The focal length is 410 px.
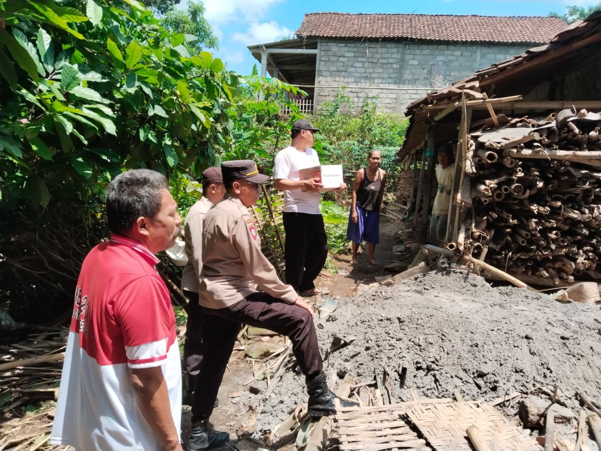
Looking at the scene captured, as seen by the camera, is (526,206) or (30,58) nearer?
(30,58)

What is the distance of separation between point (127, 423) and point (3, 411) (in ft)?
8.98

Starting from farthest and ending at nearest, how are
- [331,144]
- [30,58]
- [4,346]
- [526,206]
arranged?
1. [331,144]
2. [526,206]
3. [4,346]
4. [30,58]

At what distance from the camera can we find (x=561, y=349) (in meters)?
3.38

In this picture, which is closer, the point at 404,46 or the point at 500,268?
the point at 500,268

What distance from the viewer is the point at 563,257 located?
4.93 metres

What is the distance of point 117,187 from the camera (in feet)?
5.21

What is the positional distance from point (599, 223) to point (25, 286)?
665cm

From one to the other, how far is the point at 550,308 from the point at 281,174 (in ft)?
10.2

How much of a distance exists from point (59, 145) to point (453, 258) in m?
4.26

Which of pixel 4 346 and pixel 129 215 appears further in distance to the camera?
pixel 4 346

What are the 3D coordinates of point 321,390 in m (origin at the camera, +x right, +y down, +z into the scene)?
(0.14, 1.07, 2.68)

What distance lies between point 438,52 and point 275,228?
16.4 m

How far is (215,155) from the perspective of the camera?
3.60m

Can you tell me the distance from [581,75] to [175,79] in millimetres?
6195

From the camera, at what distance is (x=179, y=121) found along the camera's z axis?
3025mm

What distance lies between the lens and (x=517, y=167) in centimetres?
471

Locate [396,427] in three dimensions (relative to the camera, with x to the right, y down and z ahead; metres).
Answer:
(0.59, 1.25, 2.55)

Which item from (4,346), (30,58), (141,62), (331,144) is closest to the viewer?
(30,58)

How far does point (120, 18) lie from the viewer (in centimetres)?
277

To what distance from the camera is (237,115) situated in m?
4.09

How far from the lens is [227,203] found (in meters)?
2.68

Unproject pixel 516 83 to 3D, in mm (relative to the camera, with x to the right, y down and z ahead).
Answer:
(3517, -2303, 6715)
